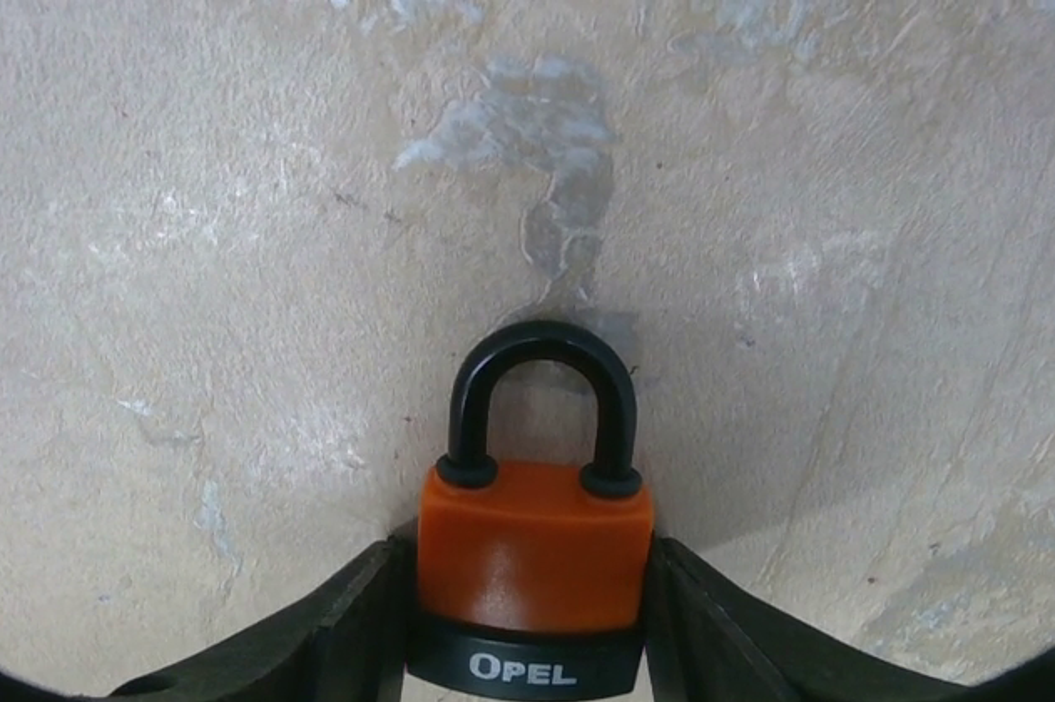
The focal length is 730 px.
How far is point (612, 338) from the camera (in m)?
0.129
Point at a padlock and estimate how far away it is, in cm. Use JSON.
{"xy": [532, 527], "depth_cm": 12.5}
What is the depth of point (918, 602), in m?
0.160
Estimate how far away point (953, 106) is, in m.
0.110
